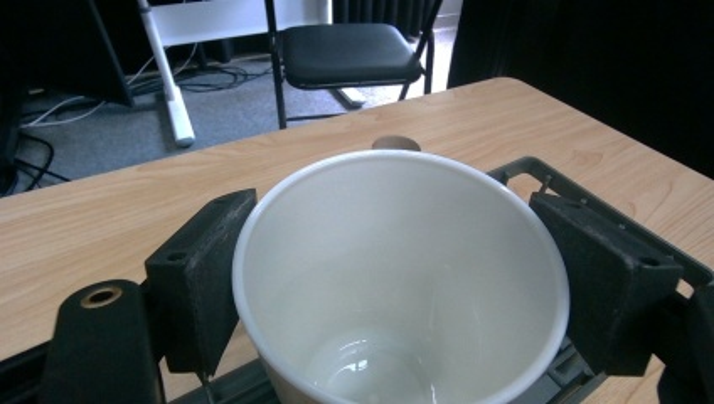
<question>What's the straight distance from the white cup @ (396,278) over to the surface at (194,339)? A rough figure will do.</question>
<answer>67 millimetres.</answer>
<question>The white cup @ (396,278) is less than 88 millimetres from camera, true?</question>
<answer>No.</answer>
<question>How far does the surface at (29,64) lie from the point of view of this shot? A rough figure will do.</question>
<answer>1469 millimetres.</answer>
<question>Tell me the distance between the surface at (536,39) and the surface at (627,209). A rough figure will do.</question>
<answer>1158 millimetres.</answer>
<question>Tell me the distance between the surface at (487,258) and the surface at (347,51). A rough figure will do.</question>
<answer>1004 millimetres.</answer>
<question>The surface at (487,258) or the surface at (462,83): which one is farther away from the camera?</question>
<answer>The surface at (462,83).</answer>
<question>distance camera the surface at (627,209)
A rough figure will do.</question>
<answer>316 millimetres.</answer>
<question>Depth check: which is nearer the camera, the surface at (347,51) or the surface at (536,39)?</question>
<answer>The surface at (347,51).</answer>
